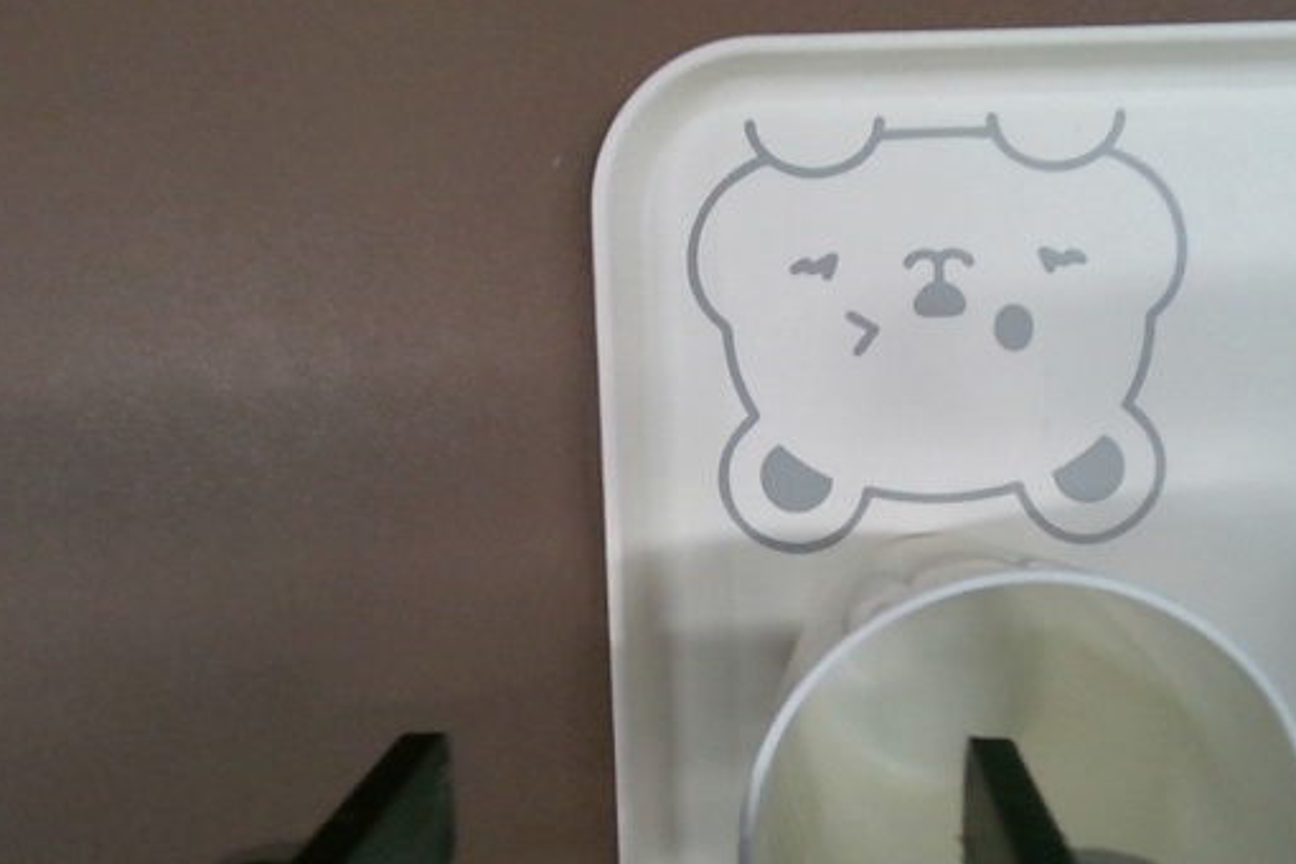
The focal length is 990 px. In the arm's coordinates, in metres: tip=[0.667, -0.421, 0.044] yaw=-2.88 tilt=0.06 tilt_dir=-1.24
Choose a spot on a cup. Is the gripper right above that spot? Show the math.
Cup: pixel (1157, 740)
Going straight down, the gripper lands at: (721, 711)
Error right in the image ~ 0.077 m
Error up in the image ~ 0.007 m (measured parallel to the ground, though from here the point appears below the landing spot)
Image right, in the arm's axes = (cos(yaw), sin(yaw)) = (cos(-2.88), sin(-2.88)) = (-0.966, -0.259)
Image up, in the arm's axes = (-sin(yaw), cos(yaw)) = (0.259, -0.966)
Move = error right * image right + error up * image up = 0.077 * (-0.966, -0.259) + 0.007 * (0.259, -0.966) = (-0.073, -0.027) m
Target = tip + move = (0.667, -0.421) + (-0.073, -0.027) = (0.594, -0.448) m
Length of the move = sqrt((-0.073)**2 + (-0.027)**2) = 0.078 m
Lined up (within 0.02 m)? 0.078 >= 0.02, so no
